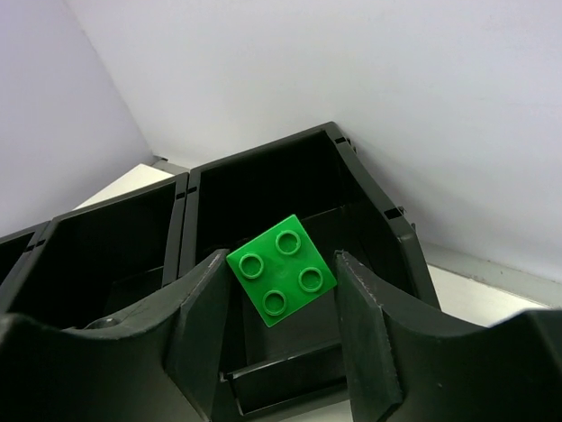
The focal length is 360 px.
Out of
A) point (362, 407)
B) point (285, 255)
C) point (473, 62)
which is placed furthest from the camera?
point (473, 62)

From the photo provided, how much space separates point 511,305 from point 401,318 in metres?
0.17

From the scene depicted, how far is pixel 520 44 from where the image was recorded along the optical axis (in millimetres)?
160

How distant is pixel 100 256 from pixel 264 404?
0.20 meters

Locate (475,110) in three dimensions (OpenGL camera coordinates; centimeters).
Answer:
(10.7, 5.5, -19.3)

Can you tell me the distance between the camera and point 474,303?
211 mm

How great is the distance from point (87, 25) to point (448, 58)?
1.486ft

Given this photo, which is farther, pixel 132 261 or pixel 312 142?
pixel 132 261

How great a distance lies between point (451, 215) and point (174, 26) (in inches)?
11.45

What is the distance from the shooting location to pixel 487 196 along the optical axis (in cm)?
22.0

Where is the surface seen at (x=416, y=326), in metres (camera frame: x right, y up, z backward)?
(0.027, -0.023, -0.070)

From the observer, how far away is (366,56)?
0.712ft

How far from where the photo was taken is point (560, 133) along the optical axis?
0.562 ft

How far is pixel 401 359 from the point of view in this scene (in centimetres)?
6.5

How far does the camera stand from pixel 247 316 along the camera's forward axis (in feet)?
0.82

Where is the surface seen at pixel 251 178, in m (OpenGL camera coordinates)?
(-0.023, 0.026, -0.276)

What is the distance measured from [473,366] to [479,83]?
0.18 metres

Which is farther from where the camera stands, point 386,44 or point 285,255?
point 386,44

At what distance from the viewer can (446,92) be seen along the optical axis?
19.7 centimetres

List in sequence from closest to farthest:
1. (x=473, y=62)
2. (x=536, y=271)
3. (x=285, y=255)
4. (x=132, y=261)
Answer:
1. (x=285, y=255)
2. (x=473, y=62)
3. (x=536, y=271)
4. (x=132, y=261)

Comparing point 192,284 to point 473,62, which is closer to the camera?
point 192,284

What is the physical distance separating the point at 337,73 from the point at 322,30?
0.095ft

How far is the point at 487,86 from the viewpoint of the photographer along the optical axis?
0.18m
